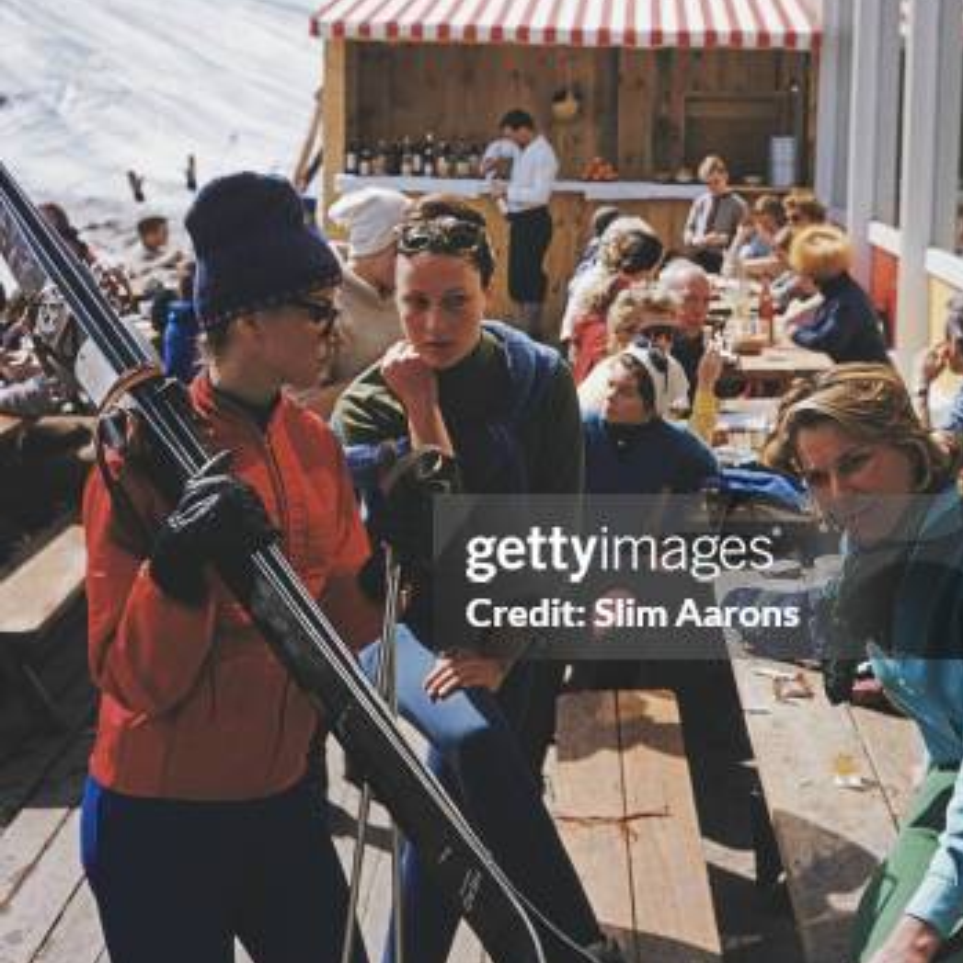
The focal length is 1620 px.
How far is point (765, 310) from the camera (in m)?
7.76
